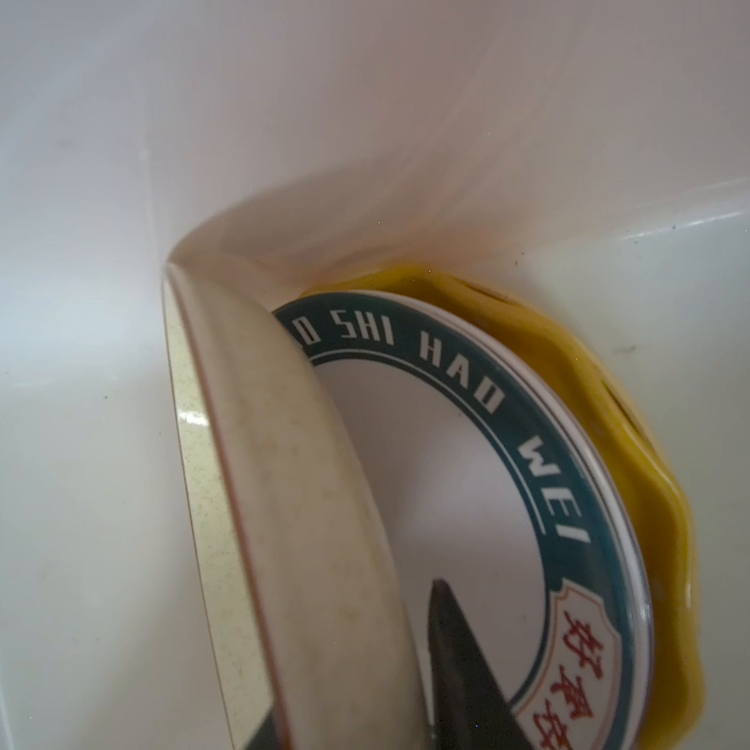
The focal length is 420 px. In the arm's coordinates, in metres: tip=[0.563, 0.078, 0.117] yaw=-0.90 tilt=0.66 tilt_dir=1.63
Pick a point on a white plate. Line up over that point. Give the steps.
White plate: at (463, 467)
Going straight down, the gripper lands at: (469, 520)
Offset right in the image ≈ -0.001 m
Offset up in the image ≈ 0.017 m
Image right, in the arm's axes = (cos(yaw), sin(yaw)) = (cos(-0.90), sin(-0.90)) = (0.622, -0.783)
Image up, in the arm's axes = (-sin(yaw), cos(yaw)) = (0.783, 0.622)
Move = offset right · image right + offset up · image up = -0.001 · (0.622, -0.783) + 0.017 · (0.783, 0.622) = (0.013, 0.011) m
Target = tip + move = (0.563, 0.078) + (0.013, 0.011) = (0.576, 0.089) m
Length of the move = √(0.013² + 0.011²) = 0.017 m
Lined up to begin with (within 0.02 m)? 0.017 < 0.02, so yes
